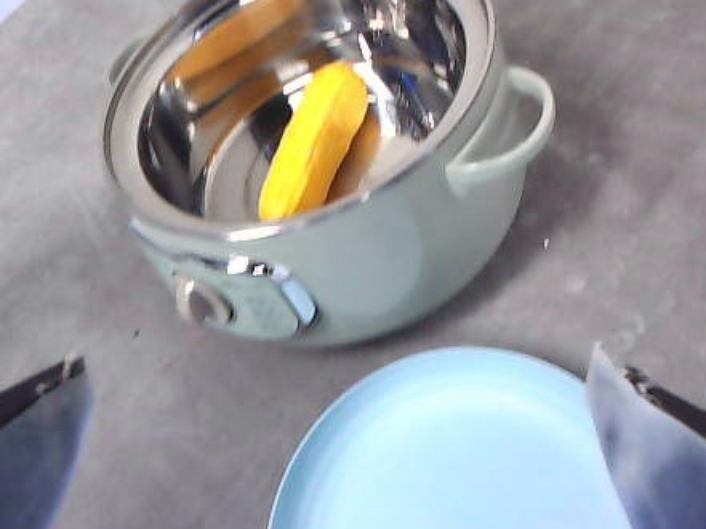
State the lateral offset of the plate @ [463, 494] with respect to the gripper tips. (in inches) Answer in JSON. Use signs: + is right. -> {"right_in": 2.4}
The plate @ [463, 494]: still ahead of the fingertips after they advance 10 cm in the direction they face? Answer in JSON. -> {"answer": true}
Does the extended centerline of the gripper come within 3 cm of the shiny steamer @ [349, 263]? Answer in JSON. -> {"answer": false}
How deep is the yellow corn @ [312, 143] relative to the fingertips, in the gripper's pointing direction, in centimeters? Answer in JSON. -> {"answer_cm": 32.2}
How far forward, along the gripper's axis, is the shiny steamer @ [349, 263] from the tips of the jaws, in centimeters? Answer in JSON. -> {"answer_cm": 22.1}
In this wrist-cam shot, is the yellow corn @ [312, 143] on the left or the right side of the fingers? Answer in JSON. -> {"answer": "left"}
